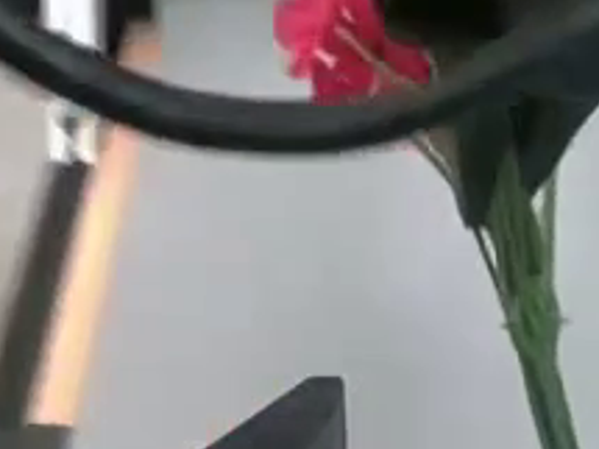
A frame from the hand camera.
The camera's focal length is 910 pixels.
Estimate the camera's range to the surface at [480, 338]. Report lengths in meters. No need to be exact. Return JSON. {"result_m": 0.35}
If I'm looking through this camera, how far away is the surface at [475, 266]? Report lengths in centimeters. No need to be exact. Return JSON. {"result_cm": 37}
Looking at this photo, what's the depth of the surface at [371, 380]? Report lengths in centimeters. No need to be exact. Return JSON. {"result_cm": 34}
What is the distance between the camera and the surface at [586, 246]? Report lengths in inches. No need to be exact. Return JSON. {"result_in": 15}
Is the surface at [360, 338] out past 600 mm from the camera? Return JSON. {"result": false}
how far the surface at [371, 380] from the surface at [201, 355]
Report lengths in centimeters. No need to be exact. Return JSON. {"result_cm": 7}
